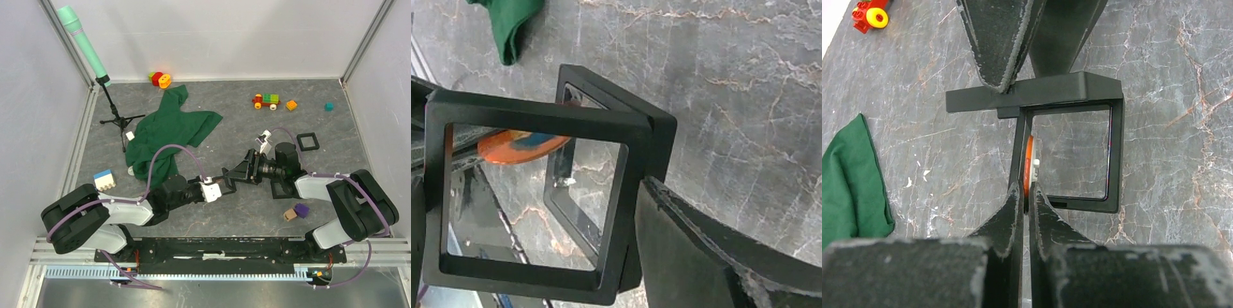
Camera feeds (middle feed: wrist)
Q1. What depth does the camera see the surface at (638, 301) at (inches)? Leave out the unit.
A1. 9.7

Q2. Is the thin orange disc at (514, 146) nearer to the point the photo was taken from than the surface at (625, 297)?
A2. yes

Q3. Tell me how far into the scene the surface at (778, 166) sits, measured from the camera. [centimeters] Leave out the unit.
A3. 17.4

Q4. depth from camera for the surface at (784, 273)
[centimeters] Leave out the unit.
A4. 7.8

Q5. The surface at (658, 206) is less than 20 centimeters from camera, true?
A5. yes

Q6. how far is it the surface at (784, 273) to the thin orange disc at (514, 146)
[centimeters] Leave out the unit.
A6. 10.3

